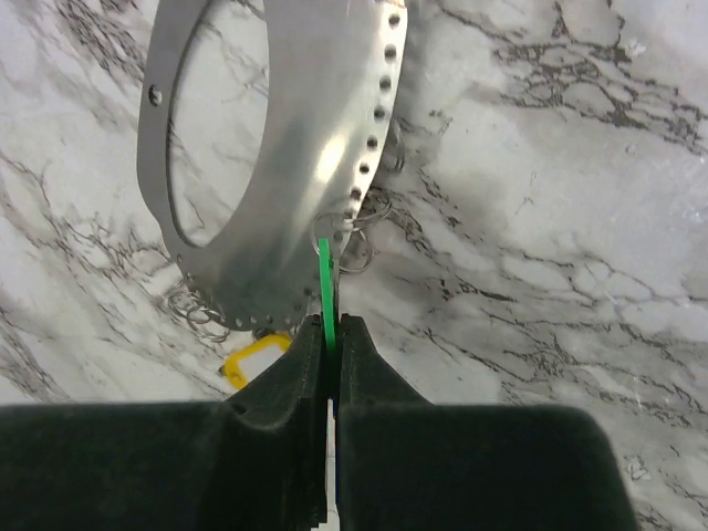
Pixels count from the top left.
depth at the surface at 87,335 ... 26.1 cm
the surface at 347,137 camera distance ... 16.1 cm
the surface at 274,320 distance from viewpoint ... 20.1 cm
distance camera to the surface at 496,251 ... 15.9 cm
distance from camera to the surface at 601,54 ... 13.1 cm
straight-line distance the surface at 274,320 to the surface at 87,335 ... 14.1 cm
